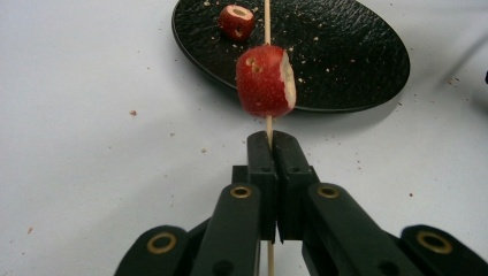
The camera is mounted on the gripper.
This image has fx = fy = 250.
> How much jaw opening does the red fruit near (x=265, y=79) require?
0.8 inches
> How long would a straight line from the red fruit near (x=265, y=79) to the black textured plate near (x=348, y=54) be?
7.0 inches
